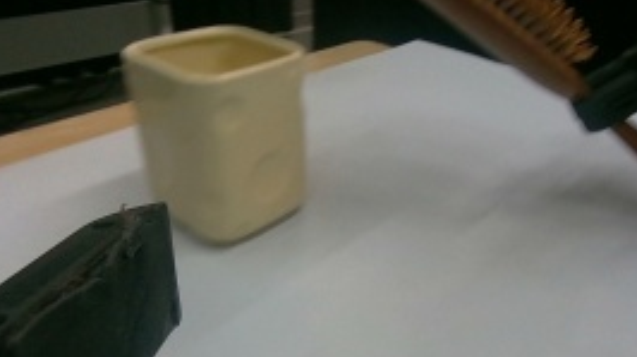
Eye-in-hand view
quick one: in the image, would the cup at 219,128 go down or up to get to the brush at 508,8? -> Up.
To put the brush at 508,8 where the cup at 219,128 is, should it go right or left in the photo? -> Left.
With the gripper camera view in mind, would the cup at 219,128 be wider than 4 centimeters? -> Yes.
